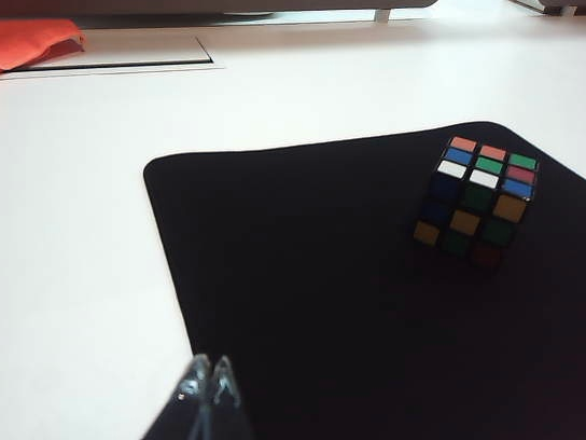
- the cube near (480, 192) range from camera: 298 millimetres.
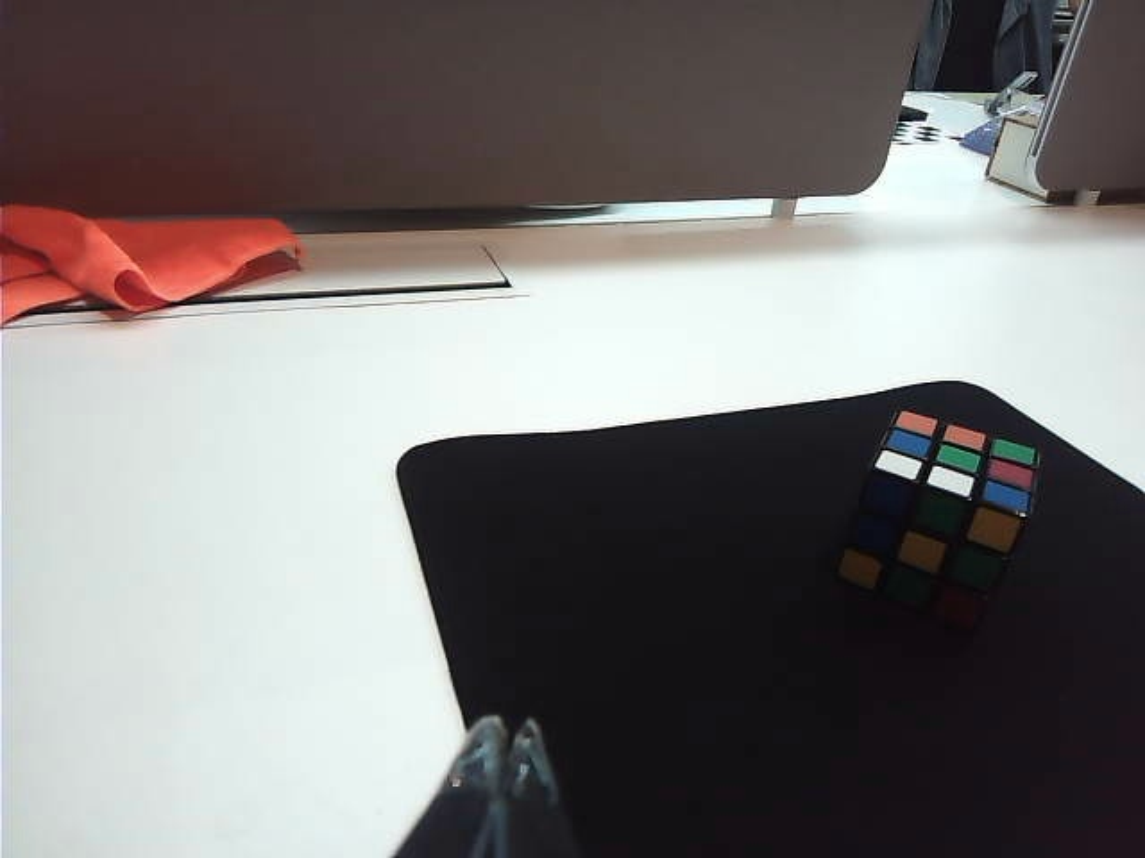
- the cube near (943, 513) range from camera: 306 millimetres.
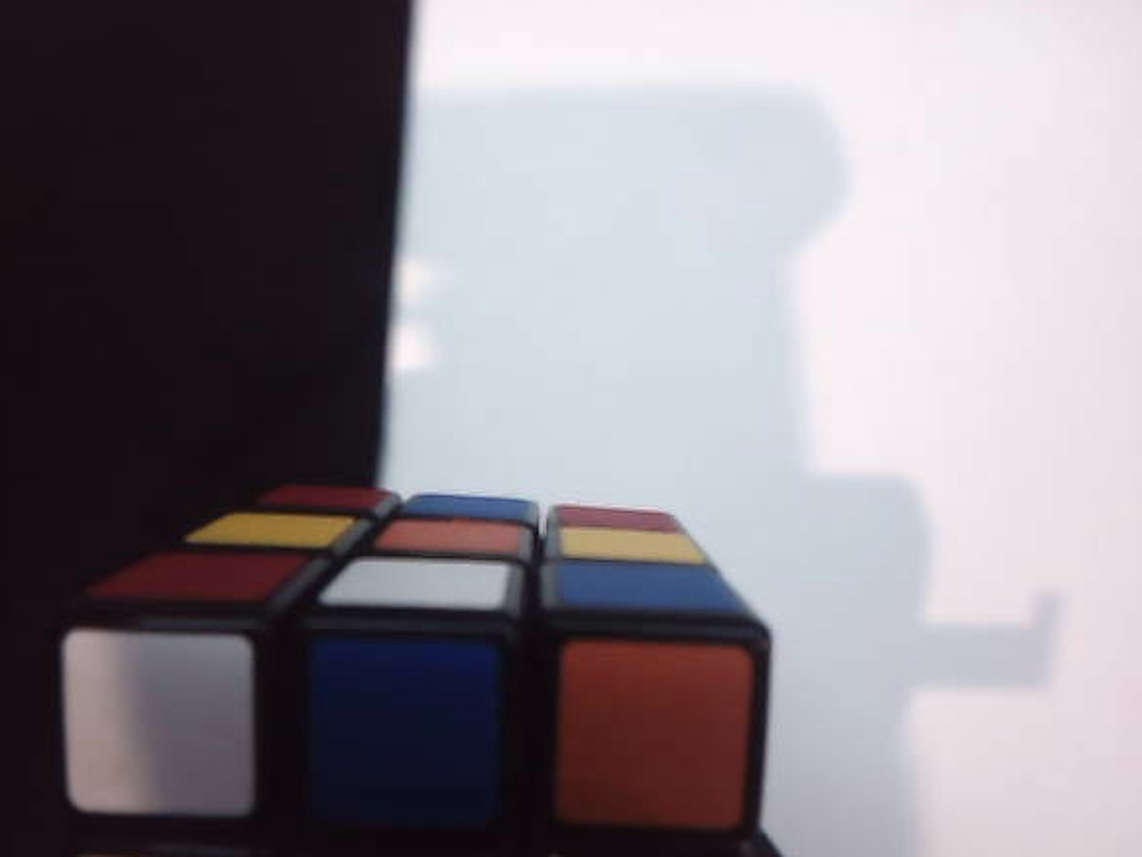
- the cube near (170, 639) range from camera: 69 millimetres.
